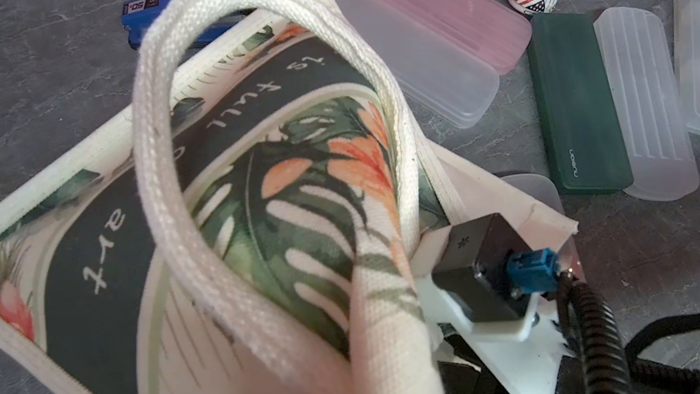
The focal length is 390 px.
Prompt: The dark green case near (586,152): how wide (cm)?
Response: ~8.0 cm

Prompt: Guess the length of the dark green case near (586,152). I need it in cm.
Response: ~20.1 cm

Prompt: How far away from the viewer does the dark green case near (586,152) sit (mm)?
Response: ~388 mm

